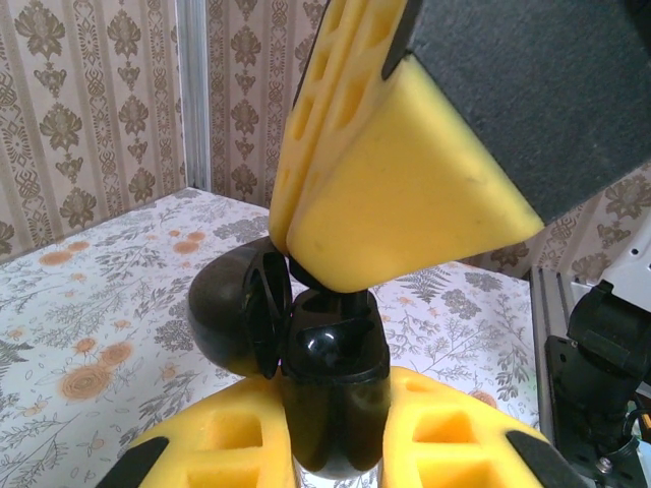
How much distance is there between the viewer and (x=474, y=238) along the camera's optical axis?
0.06m

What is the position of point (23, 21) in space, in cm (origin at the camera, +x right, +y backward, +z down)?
(-41.2, -53.1, -30.1)

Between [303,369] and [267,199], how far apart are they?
83.7cm

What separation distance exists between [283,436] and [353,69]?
6.2 centimetres

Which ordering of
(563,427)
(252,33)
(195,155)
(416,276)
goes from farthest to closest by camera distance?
(195,155)
(252,33)
(416,276)
(563,427)

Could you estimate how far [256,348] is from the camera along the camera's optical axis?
0.07 metres

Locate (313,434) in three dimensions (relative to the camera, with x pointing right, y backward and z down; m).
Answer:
(-0.003, -0.073, 0.035)

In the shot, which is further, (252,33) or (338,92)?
(252,33)

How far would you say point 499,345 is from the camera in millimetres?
509

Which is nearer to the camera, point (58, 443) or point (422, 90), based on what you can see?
point (422, 90)

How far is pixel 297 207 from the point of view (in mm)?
72

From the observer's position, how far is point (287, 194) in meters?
0.08

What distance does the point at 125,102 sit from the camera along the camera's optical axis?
70.7cm

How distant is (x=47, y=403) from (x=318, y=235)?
424 millimetres

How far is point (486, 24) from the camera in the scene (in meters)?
0.05

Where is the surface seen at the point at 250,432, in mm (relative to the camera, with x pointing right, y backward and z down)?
(-14, -71, 34)

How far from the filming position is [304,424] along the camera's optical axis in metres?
0.07

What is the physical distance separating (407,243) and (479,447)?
35 millimetres

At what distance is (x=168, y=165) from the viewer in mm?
847

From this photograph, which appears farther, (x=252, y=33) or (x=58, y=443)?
(x=252, y=33)

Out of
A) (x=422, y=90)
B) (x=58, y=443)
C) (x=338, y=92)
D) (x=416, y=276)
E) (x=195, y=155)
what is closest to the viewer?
(x=422, y=90)

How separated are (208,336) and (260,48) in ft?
2.59

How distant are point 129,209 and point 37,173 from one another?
187 mm
